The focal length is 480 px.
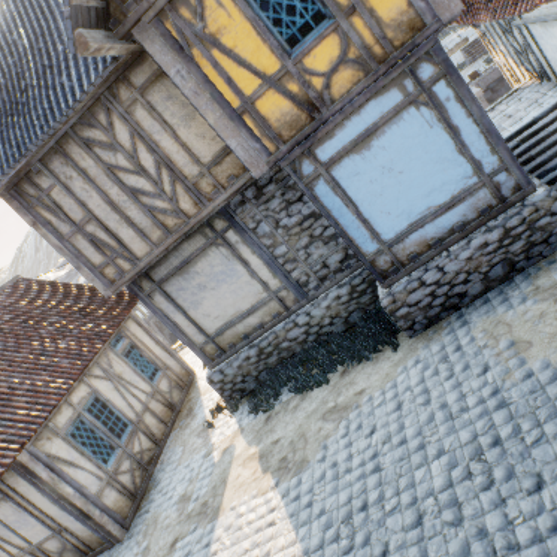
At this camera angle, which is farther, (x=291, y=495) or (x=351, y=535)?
(x=291, y=495)

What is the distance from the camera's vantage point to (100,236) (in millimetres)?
9970

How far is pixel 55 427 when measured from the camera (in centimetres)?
1083

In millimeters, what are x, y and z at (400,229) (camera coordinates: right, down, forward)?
(2128, -868, 8180)

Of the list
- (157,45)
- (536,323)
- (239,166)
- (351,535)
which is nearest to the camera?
(351,535)

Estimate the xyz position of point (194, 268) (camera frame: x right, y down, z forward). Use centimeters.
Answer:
(-185, -26, 1072)

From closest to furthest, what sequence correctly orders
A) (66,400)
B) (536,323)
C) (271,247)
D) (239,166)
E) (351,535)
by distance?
1. (351,535)
2. (536,323)
3. (239,166)
4. (271,247)
5. (66,400)

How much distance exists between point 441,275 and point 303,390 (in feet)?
12.2

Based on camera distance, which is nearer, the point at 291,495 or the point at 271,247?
the point at 291,495

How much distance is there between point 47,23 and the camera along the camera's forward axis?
30.4ft

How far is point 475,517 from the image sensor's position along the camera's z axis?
538 cm

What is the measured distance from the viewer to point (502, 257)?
7.91 metres

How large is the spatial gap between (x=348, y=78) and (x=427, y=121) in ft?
4.65

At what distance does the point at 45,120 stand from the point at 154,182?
84.8 inches

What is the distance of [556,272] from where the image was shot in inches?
291

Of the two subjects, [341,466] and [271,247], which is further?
[271,247]

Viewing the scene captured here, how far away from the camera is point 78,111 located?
28.6 feet

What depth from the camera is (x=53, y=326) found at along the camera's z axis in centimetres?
1380

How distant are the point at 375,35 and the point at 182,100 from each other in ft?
11.8

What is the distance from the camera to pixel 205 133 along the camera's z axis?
8.79m

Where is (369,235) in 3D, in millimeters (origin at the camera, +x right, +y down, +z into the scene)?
(1602, -773, 8287)

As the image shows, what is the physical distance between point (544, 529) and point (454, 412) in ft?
6.71

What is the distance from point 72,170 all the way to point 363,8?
617 cm
